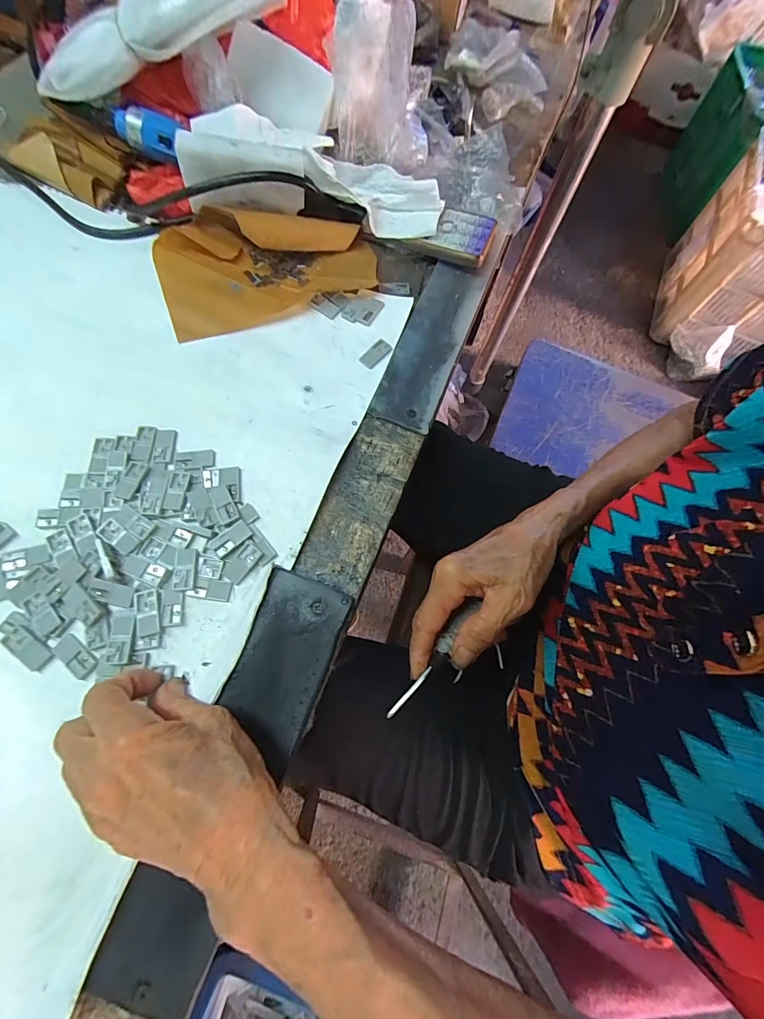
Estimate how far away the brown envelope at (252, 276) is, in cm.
35.7
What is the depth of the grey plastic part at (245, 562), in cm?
27.2
